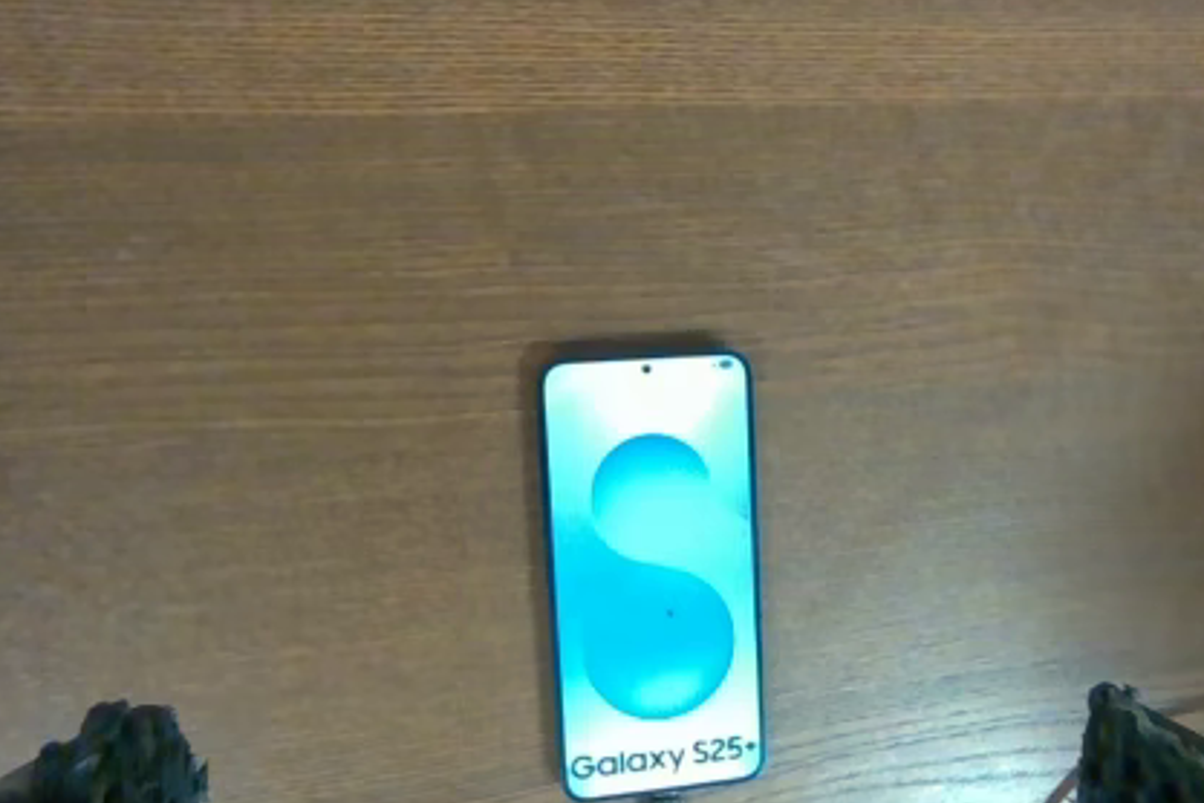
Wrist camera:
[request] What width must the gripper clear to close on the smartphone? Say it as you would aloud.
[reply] Seventy-three millimetres
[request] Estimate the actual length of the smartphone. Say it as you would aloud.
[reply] One hundred fifty-six millimetres
